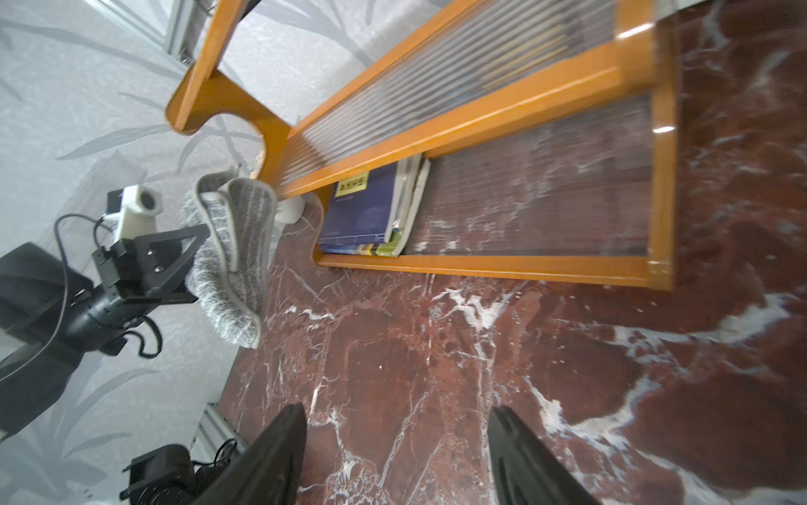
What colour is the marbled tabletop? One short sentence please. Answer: It's reddish-brown with pale veins.
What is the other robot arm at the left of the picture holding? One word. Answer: Cloth
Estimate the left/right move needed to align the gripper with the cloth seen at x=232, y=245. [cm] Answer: The left/right displacement of the cloth seen at x=232, y=245 relative to the tool tip is 18.7 cm to the left.
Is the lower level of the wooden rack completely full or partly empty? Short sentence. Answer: It's partly empty.
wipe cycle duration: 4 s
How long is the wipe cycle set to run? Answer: 4 seconds
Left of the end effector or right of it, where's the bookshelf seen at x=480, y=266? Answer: The bookshelf seen at x=480, y=266 lies to the gripper's right.
